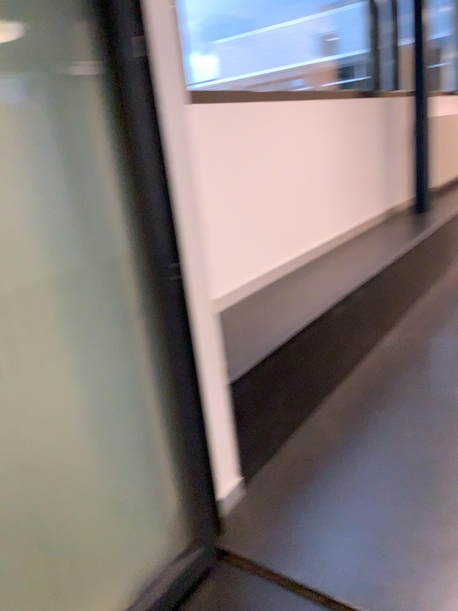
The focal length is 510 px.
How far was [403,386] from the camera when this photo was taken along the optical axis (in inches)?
106

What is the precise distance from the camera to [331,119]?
3.97m

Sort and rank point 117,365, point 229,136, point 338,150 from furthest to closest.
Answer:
point 338,150 → point 229,136 → point 117,365

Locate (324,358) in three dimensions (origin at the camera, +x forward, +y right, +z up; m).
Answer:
(2.86, 0.54, -0.33)

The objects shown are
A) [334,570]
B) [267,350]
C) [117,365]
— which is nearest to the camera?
[117,365]

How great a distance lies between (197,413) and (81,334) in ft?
2.20

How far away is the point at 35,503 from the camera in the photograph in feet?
4.35

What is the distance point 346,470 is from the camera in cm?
211

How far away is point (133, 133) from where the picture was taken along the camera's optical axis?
142 cm

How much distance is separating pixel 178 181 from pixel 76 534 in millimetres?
1618

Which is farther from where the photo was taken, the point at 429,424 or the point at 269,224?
the point at 269,224

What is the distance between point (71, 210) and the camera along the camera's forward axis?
1360mm

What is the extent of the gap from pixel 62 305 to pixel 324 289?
6.37 feet

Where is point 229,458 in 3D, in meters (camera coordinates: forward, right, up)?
(2.07, 0.00, -0.65)

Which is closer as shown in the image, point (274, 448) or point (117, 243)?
point (117, 243)

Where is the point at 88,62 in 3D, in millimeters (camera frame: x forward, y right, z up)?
(1302, -359, 608)

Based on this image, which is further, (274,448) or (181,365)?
(274,448)

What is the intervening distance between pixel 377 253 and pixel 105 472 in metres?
2.75

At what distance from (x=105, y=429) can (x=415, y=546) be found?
110cm

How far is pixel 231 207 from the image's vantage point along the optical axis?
9.74 feet

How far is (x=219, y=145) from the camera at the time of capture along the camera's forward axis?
2822mm

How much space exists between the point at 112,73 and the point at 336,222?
3.14 m

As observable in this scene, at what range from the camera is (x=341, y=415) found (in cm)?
252
